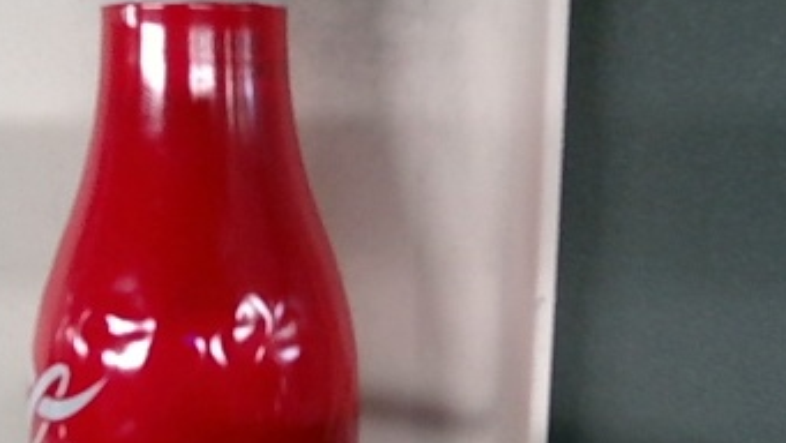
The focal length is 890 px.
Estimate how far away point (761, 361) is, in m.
0.156
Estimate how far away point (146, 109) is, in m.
0.123
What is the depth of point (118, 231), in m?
0.123
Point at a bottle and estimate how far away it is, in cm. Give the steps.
Location: (194, 358)
Edges: (42, 301), (344, 301)
Size in pixels = 344 − 42 = 302 px
True size ≈ 4.4 cm
Distance = focal length × true size / size in pixels = 890 × 4.4 / 302 = 13.0 cm
